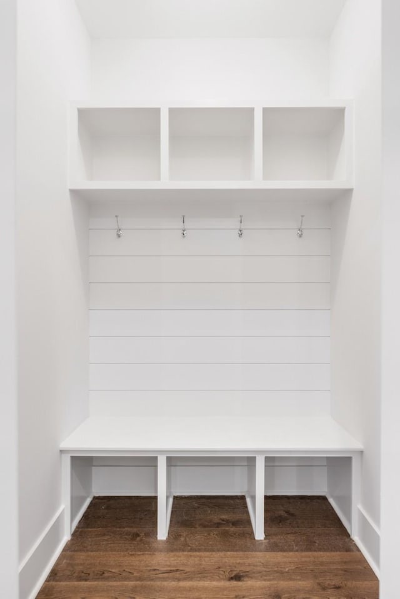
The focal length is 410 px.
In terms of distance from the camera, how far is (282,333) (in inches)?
103

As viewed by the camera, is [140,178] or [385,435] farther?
[140,178]

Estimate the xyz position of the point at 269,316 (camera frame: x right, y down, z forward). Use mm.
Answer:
(442, 111, 2615)

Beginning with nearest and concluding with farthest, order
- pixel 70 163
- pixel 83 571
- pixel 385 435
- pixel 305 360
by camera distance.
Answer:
pixel 385 435 < pixel 83 571 < pixel 70 163 < pixel 305 360

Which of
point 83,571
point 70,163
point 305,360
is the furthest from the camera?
point 305,360

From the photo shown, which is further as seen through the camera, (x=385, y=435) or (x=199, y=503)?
(x=199, y=503)

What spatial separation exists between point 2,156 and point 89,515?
6.66 ft

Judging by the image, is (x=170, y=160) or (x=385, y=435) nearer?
(x=385, y=435)

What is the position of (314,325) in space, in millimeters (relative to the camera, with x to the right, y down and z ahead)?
(722, 166, 2609)

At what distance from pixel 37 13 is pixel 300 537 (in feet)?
9.11

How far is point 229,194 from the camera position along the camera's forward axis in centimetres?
231

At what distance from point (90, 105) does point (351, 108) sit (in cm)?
139

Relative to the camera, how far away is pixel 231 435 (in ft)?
7.36

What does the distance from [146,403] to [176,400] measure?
0.19 metres

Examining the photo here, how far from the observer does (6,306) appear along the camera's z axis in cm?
120

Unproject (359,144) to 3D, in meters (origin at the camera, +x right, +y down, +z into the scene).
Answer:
(0.81, -0.79, 2.11)

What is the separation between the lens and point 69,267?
221 centimetres

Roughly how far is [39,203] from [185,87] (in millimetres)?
1339

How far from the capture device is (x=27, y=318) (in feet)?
5.48

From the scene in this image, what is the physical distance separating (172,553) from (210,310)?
1328 millimetres

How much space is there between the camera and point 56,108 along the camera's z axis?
79.1 inches

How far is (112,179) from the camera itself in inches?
101

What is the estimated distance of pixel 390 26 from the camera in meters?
1.05
